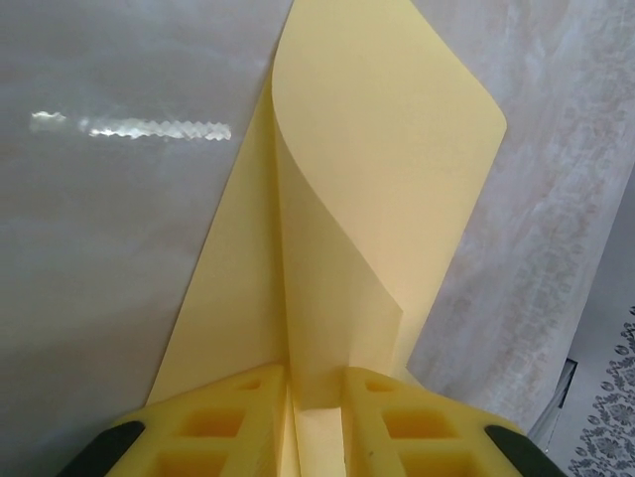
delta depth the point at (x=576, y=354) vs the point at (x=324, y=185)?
Around 18.6 in.

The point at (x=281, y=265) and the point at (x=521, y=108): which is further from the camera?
The point at (x=521, y=108).

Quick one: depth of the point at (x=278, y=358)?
Around 3.5 in.

